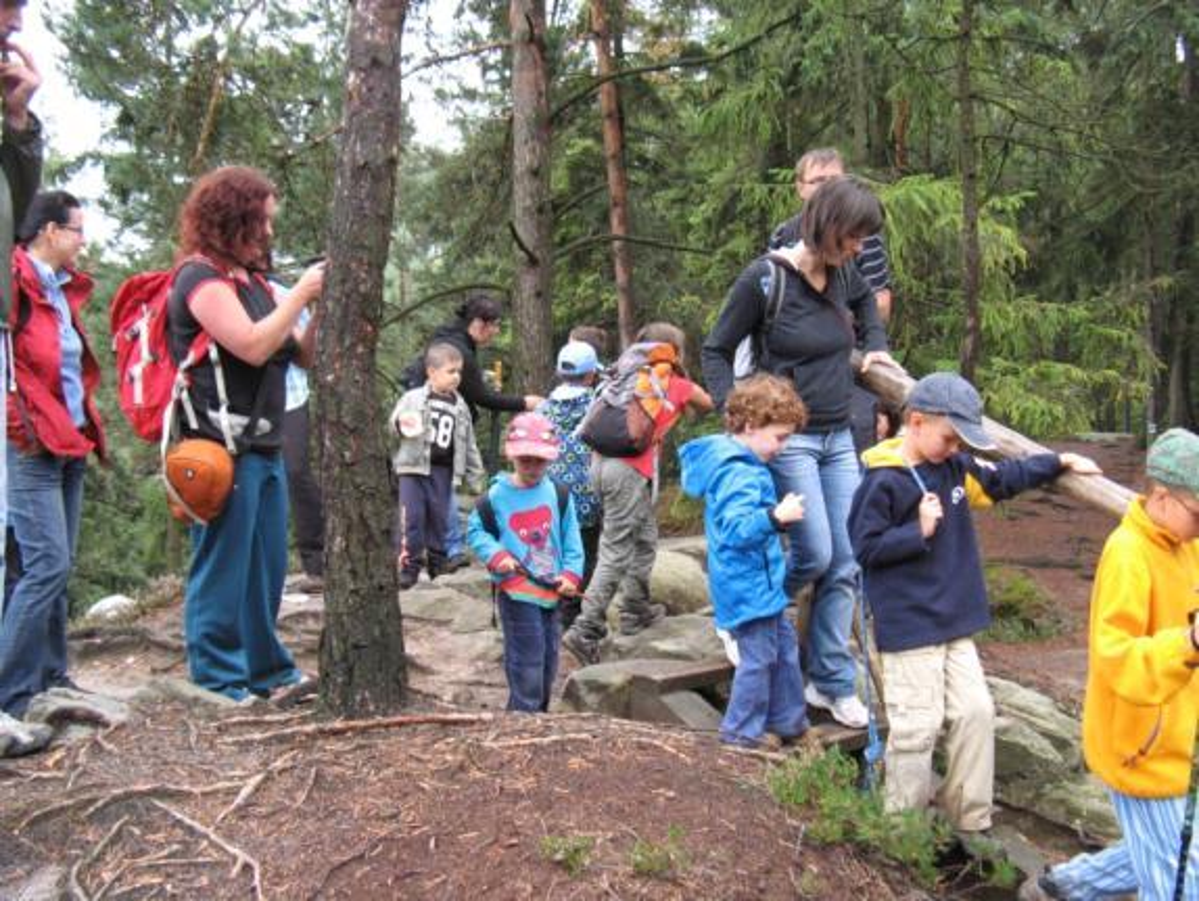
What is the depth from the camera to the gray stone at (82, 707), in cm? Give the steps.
Opposite edges: (27, 706), (129, 711)
True span across the line of sight ≈ 38.8 cm
Span in the image = √((129 − 27)² + (711 − 706)²) = 102 px
Focal length ≈ 1060 px
Depth = focal length × true span / span in the image = 1060 × 38.8 / 102 = 403.2 cm
